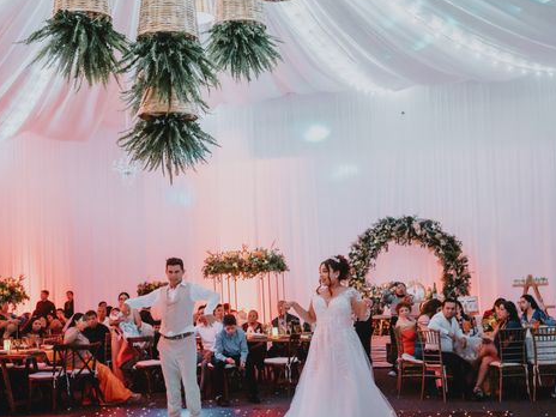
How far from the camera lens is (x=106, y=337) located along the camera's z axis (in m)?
10.9

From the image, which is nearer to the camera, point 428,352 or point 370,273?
point 428,352

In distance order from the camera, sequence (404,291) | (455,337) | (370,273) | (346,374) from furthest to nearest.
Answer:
(370,273)
(404,291)
(455,337)
(346,374)

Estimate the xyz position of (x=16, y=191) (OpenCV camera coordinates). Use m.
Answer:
(-4.99, -0.33, 15.83)

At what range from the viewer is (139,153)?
16.5ft

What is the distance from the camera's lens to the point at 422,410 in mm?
8393

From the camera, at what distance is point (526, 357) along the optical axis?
9308 millimetres

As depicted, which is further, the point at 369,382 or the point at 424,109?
the point at 424,109

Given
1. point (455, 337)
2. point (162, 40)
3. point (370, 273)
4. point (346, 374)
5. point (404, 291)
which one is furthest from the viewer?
point (370, 273)

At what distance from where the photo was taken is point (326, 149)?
52.9 feet

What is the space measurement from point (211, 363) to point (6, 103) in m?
4.83

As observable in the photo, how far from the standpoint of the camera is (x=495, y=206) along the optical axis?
14.8 metres

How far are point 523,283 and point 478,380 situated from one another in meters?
4.40

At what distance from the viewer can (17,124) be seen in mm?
13189

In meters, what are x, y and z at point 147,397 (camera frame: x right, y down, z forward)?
(-1.63, 2.37, 10.32)

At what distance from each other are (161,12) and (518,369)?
6.41m

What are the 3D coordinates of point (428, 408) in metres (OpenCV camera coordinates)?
(1.58, 2.09, 8.63)

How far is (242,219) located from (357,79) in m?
4.07

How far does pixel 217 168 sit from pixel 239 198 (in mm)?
774

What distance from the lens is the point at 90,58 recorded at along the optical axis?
4.74 meters

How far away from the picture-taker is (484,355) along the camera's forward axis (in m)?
9.45

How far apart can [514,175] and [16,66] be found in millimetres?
8696

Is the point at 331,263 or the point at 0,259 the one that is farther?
the point at 0,259
